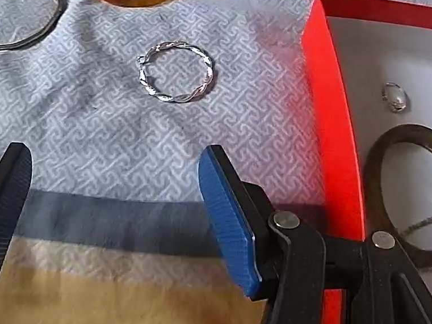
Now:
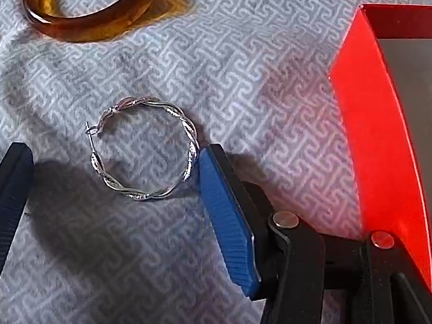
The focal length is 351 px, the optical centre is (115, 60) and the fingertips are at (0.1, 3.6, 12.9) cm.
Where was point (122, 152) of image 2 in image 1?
[159, 71]
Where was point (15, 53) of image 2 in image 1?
[83, 10]
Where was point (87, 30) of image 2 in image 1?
out of view
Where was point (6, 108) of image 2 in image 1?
[78, 40]
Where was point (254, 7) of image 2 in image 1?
out of view
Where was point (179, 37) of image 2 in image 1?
[200, 6]
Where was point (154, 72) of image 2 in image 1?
[183, 26]
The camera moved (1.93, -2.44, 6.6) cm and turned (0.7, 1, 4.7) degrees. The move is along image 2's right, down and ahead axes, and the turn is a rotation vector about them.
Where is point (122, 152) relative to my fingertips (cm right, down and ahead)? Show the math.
In image 1: (159, 71)
Lens distortion: small
With the camera's turn undone = (159, 71) rotated by (-0.7, -1, -4.7) degrees = (154, 72)
Parallax in y = 72 - 152 = -80 px
Pixels from centre = 72 - 60 = 12 px
Depth = (focal length * move down - pixels from centre * move ahead) / parallax = (351 * (-2.44) - 12 * 6.6) / (-80) = (-856.44 - 79.2) / (-80) = -935.64 / (-80) = 11.7 cm
Right of the camera = (x - centre x) * depth / focal length = (122 - 115) * 11.7 / 351 = 0.2 cm
Down from the camera = (y - centre y) * depth / focal length = (152 - 60) * 11.7 / 351 = 3.1 cm
From the fingertips = (right, down, depth) - fingertips = (0.2, 3.1, 11.7) - (0.1, 3.6, 12.9) = (0.1, -0.5, -1.2) cm
Would closing now pinch that exact spot? yes
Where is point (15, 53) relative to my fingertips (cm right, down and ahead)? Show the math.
In image 1: (83, 10)
Lens distortion: small
With the camera's turn undone = (83, 10) rotated by (-0.7, -1, -4.7) degrees = (73, 17)
Parallax in x = 73 - 15 = 58 px
Pixels from centre = 73 - 115 = -42 px
Depth = (focal length * move right - pixels from centre * move ahead) / parallax = (351 * 1.93 - (-42) * 6.6) / 58 = (677.43 - (-277.2)) / 58 = 954.63 / 58 = 16.5 cm
Right of the camera = (x - centre x) * depth / focal length = (15 - 115) * 16.5 / 351 = -4.7 cm
Down from the camera = (y - centre y) * depth / focal length = (53 - 60) * 16.5 / 351 = -0.3 cm
From the fingertips = (right, down, depth) - fingertips = (-4.7, -0.3, 16.5) - (0.1, 3.6, 12.9) = (-4.8, -3.9, 3.6) cm
Would closing now pinch that exact spot? no
